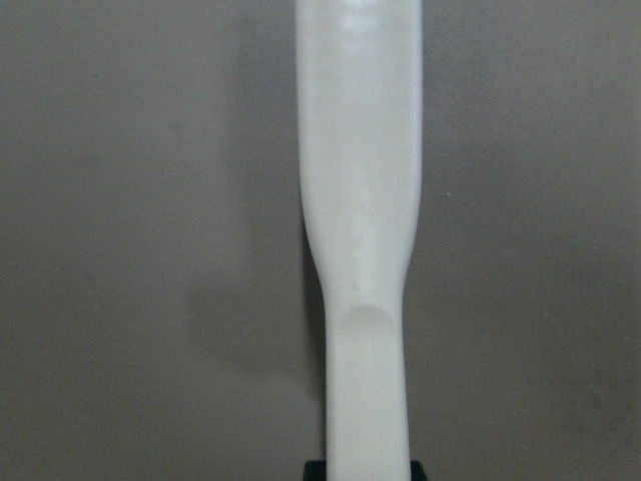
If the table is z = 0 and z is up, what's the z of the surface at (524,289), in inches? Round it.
It's 0 inches up.
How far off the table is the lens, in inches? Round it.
It's 9 inches up.
